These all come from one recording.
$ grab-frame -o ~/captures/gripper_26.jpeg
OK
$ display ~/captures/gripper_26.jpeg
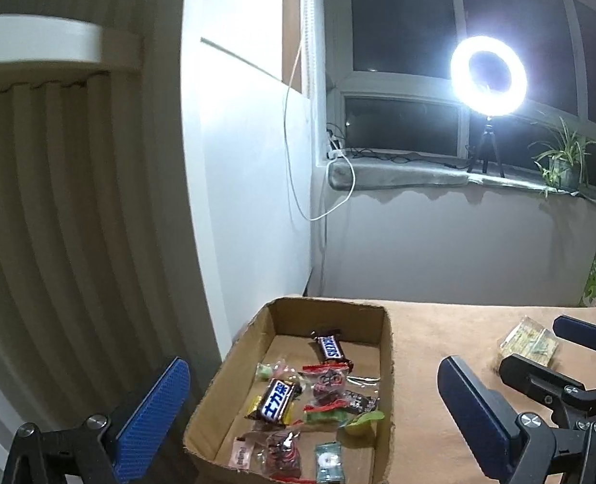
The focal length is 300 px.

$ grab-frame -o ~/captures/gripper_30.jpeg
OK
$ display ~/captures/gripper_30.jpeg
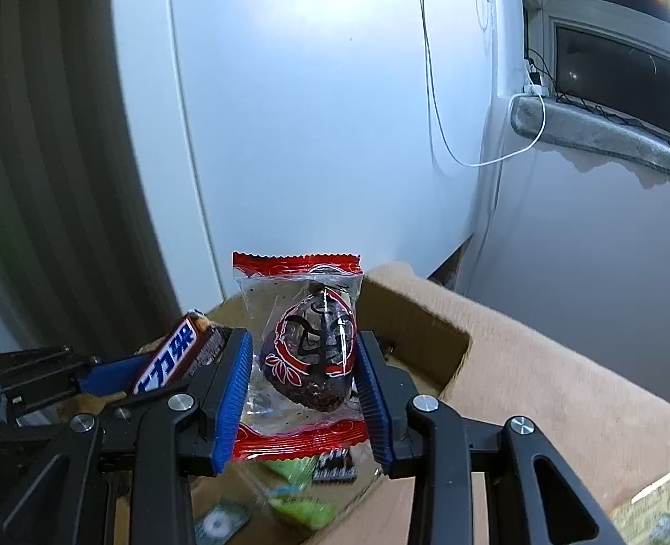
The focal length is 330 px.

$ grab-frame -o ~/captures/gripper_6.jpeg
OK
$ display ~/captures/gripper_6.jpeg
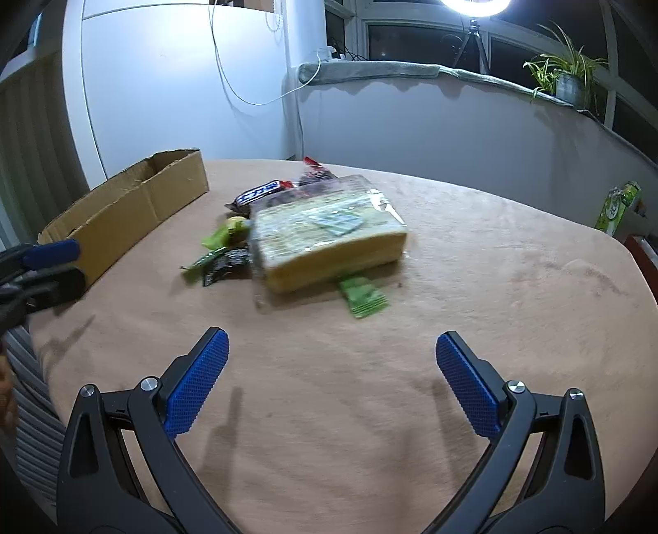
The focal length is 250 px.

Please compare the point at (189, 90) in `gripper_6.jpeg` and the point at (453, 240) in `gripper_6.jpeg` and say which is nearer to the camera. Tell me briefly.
I'd say the point at (453, 240) in `gripper_6.jpeg`.
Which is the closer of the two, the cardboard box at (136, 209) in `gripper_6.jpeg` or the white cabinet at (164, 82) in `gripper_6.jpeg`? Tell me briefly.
The cardboard box sits closer.
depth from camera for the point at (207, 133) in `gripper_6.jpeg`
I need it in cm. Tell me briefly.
47 centimetres from the camera.
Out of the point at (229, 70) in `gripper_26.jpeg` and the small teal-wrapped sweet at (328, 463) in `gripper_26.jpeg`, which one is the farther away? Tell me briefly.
My answer is the point at (229, 70) in `gripper_26.jpeg`.
